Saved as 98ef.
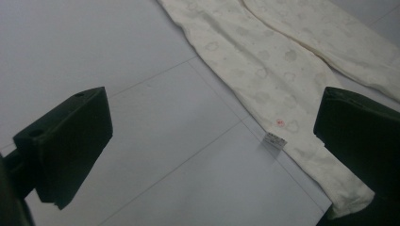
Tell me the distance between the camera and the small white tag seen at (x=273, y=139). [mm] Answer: 188 millimetres
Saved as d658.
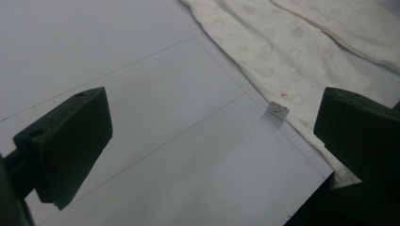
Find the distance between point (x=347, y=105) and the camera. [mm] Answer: 70 millimetres
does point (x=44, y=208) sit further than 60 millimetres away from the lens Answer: yes
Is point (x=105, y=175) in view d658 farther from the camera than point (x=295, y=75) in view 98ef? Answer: no
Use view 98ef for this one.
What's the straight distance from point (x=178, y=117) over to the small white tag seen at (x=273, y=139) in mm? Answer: 91 millimetres
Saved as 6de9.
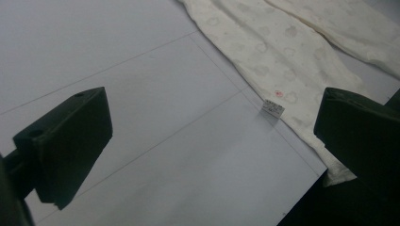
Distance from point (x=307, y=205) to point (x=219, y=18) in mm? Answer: 225 millimetres
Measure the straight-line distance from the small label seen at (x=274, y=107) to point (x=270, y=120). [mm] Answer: 16 millimetres
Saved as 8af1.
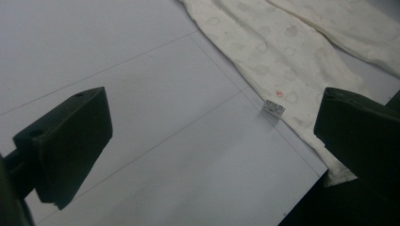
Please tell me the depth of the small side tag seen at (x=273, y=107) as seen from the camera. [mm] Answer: 192 millimetres
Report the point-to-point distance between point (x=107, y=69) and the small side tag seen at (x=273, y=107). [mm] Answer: 164 millimetres
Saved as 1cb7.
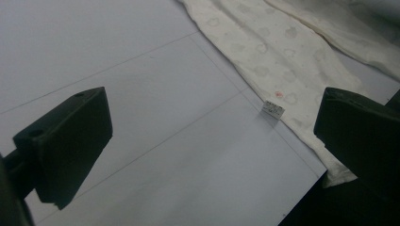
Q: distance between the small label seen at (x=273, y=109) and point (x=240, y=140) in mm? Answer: 44 millimetres
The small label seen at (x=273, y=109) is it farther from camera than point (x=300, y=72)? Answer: no
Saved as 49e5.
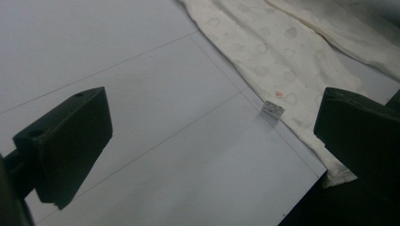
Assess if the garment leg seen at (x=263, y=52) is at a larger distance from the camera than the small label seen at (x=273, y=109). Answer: yes
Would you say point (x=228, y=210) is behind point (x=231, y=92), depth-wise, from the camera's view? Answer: no
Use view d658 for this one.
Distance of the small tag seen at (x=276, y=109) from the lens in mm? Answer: 193 millimetres
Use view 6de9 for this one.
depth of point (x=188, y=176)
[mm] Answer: 165 millimetres
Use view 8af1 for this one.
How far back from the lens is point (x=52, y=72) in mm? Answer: 189 millimetres
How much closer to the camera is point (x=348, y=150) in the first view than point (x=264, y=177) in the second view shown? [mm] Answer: 101 millimetres
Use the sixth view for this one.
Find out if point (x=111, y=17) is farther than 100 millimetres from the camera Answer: yes
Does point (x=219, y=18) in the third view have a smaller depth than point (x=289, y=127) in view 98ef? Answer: no
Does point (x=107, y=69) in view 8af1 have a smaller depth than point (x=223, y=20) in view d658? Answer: yes
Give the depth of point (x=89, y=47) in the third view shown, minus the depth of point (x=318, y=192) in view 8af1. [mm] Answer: 34 millimetres
